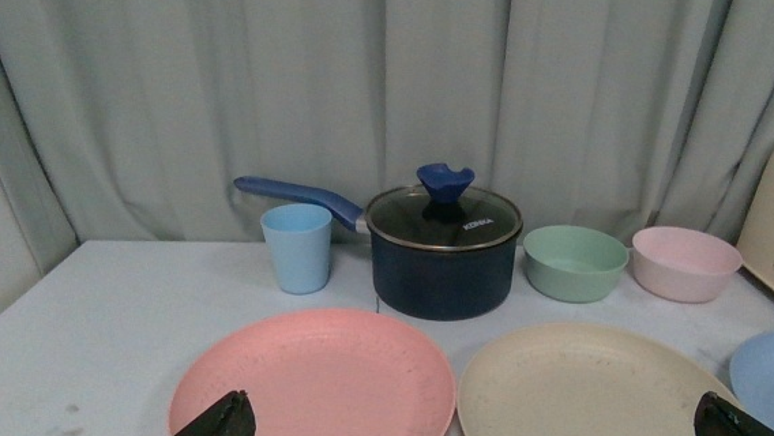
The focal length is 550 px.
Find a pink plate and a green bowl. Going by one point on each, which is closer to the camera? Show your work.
Pink plate: pixel (350, 388), depth ≈ 48.6 cm
Green bowl: pixel (581, 254), depth ≈ 67.1 cm
Comparison: 48.6 < 67.1
Closer to the camera: pink plate
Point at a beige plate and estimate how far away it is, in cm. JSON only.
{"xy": [578, 410], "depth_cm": 45.5}
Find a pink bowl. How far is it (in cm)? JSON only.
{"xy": [695, 259], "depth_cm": 67.0}
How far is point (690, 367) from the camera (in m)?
0.467
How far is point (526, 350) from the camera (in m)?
0.506
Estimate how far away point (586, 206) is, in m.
0.689
